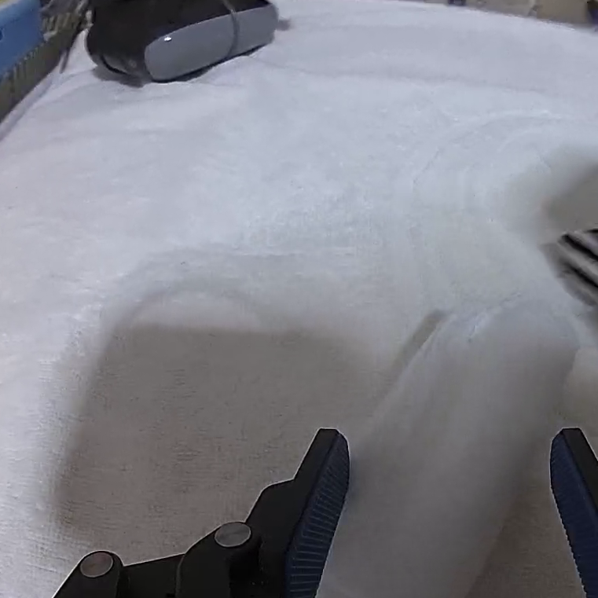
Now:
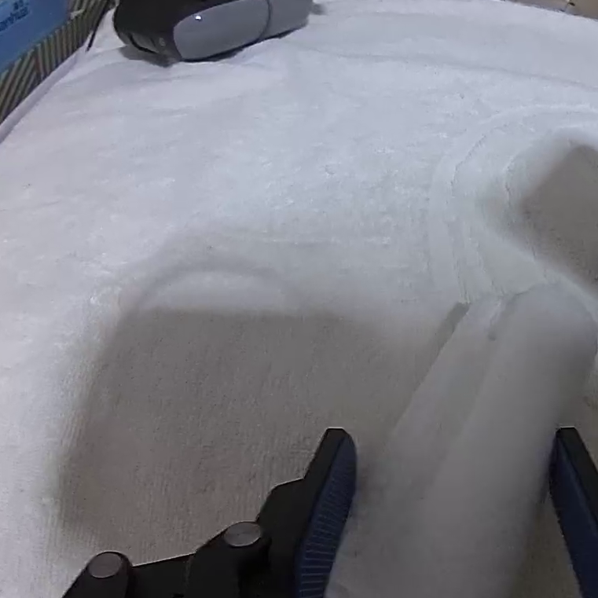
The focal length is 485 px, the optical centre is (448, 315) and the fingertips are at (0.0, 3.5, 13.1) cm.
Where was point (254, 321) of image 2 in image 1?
[228, 331]
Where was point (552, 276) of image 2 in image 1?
[511, 278]
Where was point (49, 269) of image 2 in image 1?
[32, 288]
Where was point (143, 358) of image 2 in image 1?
[124, 370]
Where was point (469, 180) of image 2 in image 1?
[429, 188]
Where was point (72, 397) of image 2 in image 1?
[59, 408]
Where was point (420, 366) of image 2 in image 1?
[386, 369]
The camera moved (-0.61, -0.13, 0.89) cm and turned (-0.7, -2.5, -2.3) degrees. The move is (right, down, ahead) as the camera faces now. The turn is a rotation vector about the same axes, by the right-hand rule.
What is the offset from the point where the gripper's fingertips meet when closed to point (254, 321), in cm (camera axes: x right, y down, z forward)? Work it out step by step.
In image 1: (228, 331)
Lens distortion: too large to triangulate
Depth by eye ≈ 14.9 cm
Right of the camera ≈ -6.3 cm
Down from the camera ≈ 0.2 cm
From the fingertips = (right, down, depth) - fingertips = (-6.3, 0.2, 14.9) - (0.0, 3.5, 13.1) = (-6.3, -3.3, 1.8) cm
Is that point where the fingertips would close? no
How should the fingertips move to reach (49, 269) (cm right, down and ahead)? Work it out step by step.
In image 1: (32, 288)
Lens distortion: too large to triangulate
Depth by eye ≈ 14.4 cm
Right of the camera ≈ -15.9 cm
Down from the camera ≈ -1.9 cm
From the fingertips = (right, down, depth) - fingertips = (-15.9, -1.9, 14.4) - (0.0, 3.5, 13.1) = (-15.9, -5.4, 1.3) cm
Is that point where the fingertips would close? no
